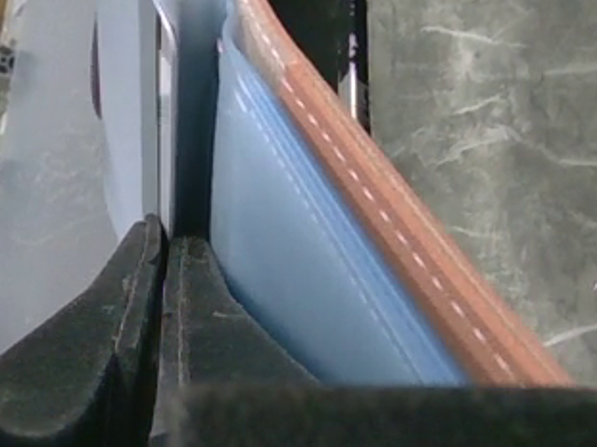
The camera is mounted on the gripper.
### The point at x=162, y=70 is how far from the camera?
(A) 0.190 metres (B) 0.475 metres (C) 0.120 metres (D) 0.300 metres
(C) 0.120 metres

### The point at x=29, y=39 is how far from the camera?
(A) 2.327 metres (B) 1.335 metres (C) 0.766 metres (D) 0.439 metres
(C) 0.766 metres

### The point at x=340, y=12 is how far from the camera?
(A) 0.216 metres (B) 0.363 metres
(B) 0.363 metres

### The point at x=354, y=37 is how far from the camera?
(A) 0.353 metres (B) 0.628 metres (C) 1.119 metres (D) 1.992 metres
(A) 0.353 metres

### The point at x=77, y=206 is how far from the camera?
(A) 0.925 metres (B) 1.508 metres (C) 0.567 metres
(C) 0.567 metres

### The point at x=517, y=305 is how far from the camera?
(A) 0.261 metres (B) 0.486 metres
(A) 0.261 metres

